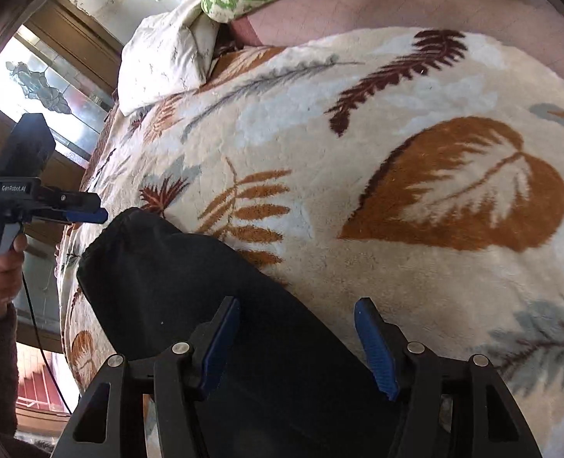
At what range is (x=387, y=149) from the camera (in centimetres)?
14.2

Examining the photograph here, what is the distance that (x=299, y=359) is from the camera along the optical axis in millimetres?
105

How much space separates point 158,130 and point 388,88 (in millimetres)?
380

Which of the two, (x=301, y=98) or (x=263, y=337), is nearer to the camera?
(x=263, y=337)

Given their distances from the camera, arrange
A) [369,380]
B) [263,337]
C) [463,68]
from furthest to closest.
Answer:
[463,68]
[263,337]
[369,380]

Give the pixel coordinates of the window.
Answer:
(38,86)

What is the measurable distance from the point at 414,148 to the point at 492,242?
0.257ft

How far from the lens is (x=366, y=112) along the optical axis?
0.537ft

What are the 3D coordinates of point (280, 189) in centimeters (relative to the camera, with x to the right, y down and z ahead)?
(-0.2, -2.8, 17.1)

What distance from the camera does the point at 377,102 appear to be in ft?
0.536

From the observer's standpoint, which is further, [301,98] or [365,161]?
[301,98]

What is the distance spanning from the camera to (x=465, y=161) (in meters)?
0.112

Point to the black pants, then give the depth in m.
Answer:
[196,283], 0.147 m

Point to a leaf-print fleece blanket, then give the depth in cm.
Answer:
(424, 101), 14.4 cm

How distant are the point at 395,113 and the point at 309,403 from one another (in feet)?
0.646

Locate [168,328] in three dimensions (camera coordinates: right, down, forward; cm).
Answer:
(-7.9, 6.7, 14.0)

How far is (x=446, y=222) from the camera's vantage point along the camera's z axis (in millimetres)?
107

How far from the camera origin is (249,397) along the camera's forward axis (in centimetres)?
10.3

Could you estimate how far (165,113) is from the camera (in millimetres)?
394

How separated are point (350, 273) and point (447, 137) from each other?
0.375 ft

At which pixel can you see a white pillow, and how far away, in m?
(162, 59), 0.328 m
